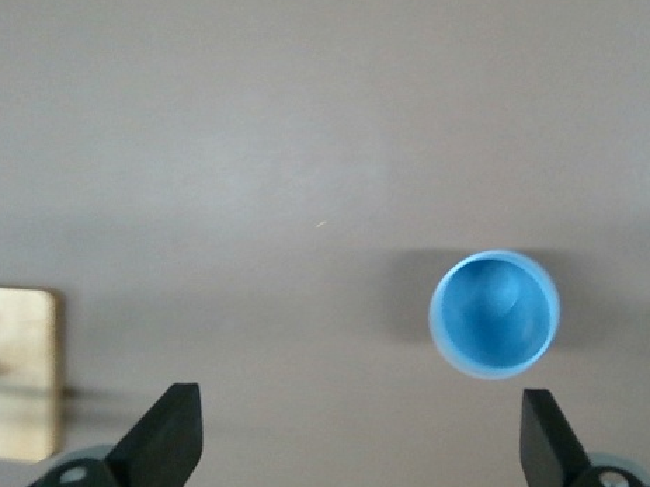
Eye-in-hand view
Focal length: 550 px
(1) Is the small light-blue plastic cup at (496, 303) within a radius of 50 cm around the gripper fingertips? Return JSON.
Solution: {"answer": true}
